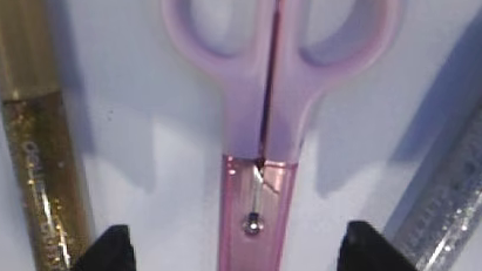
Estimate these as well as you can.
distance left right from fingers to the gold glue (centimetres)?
4.5 cm left
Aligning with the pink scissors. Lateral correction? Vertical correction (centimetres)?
0.9 cm right; 1.3 cm up
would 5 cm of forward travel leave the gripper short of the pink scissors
nope
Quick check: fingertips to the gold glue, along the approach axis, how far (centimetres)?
2.2 cm
